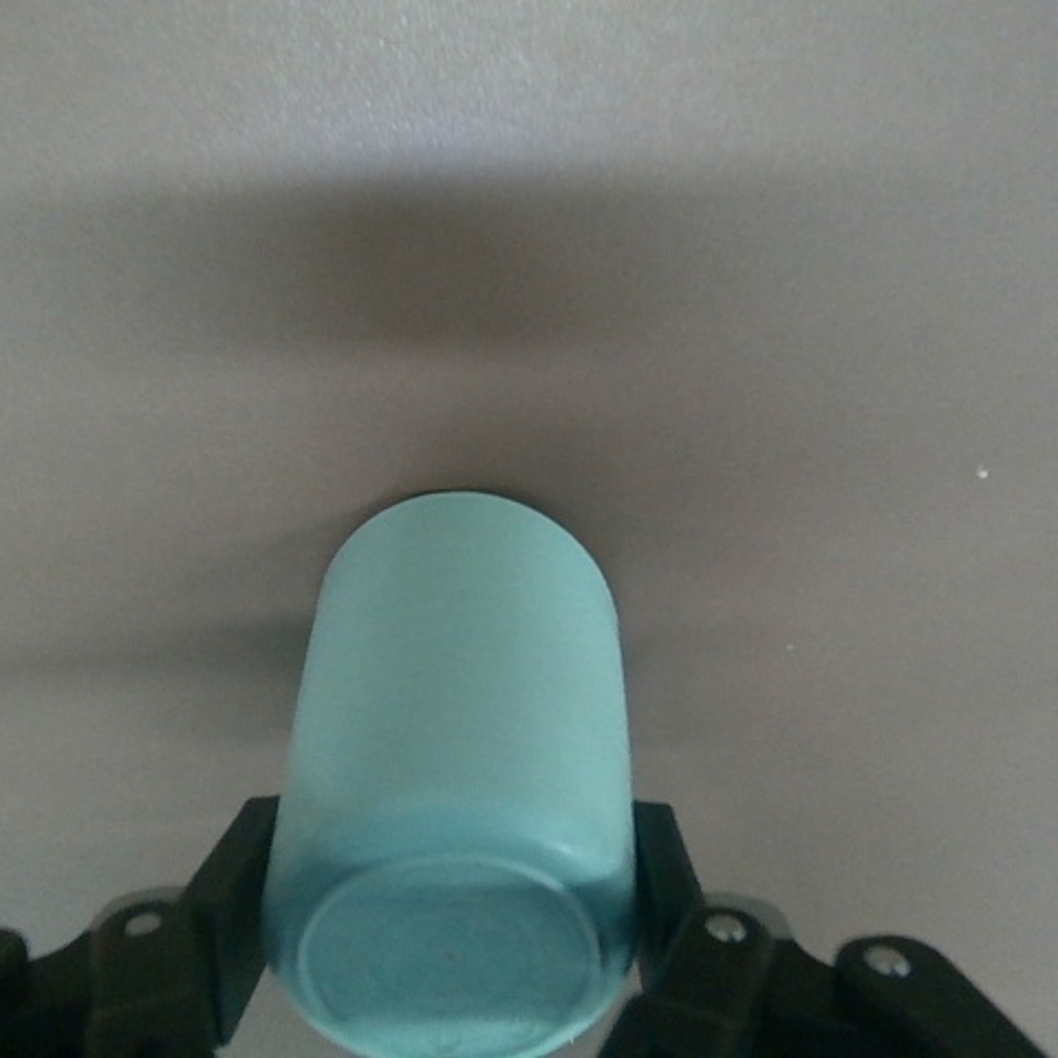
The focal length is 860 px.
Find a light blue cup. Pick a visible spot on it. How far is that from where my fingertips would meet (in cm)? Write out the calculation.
Where the fingertips would meet: pixel (465, 842), depth ≈ 16.4 cm
Light blue cup: pixel (450, 882), depth ≈ 11.7 cm
Ahead = object depth − fingertip depth = 11.7 − 16.4 = -4.7 cm
Right of the fingertips ≈ 0.1 cm
Down from the fingertips ≈ -1.1 cm
Total distance = √(ahead² + right² + down²) = √((-4.7)² + 0.1² + (-1.1)²) = 4.8 cm
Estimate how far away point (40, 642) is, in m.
0.194
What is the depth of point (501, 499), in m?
0.180
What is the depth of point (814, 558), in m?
0.193
